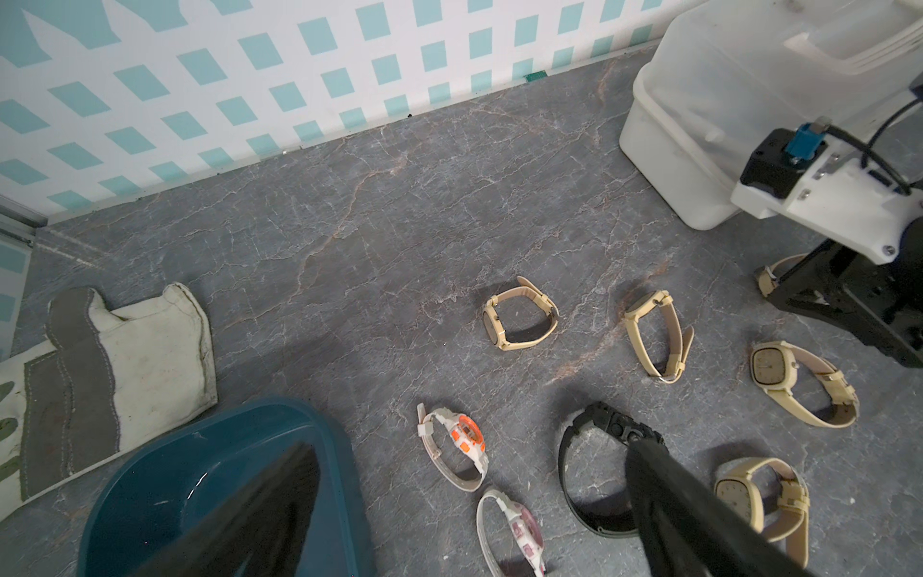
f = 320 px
Prompt: Which direction along each gripper axis, and how far, to get the fingertips on the beige watch seen at (735, 487)?
Response: 19.7 centimetres to the right, 14.6 centimetres down, 8.3 centimetres forward

Prompt: Along the gripper's pointing direction, how far is the fingertip plane from the strap seen at (443, 415)?
Response: roughly 12.4 centimetres

Prompt: How far left/right must the TCP travel to sit in line with the tan watch seen at (658, 299)?
Response: 16.3 centimetres to the right

Prompt: How far ahead of your fingertips is the tan watch seen at (658, 299), counting only the way the gripper faces?
Response: roughly 17.5 centimetres

